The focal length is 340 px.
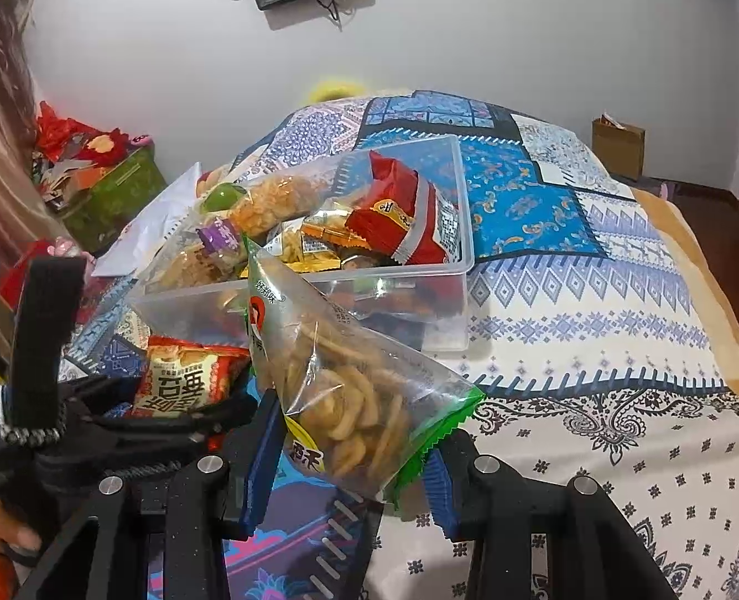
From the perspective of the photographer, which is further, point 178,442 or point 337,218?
point 337,218

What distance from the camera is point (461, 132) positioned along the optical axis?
0.416 metres

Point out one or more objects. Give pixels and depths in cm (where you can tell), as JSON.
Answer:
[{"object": "red snack packet", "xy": [183, 381], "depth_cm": 18.5}, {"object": "clear plastic box", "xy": [409, 304]}, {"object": "patchwork bedcover", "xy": [604, 338], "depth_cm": 17.0}]

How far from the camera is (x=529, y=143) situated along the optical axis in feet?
1.281

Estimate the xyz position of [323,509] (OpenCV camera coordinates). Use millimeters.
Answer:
(-21, 100, 141)

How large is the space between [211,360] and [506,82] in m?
1.374

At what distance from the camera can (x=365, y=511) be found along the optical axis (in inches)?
5.40

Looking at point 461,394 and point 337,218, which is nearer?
point 461,394

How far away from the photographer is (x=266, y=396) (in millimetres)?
104

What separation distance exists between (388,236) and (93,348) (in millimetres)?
420

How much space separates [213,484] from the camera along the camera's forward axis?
0.065 metres

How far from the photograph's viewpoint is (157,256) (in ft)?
0.835

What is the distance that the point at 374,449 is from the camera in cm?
9.6

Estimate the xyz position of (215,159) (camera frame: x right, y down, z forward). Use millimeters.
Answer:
(-728, -690, 1435)

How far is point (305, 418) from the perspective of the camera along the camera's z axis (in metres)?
0.100

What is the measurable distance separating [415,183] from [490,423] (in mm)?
157

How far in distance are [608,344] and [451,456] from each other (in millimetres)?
148

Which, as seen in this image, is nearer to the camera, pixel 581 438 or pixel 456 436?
pixel 456 436
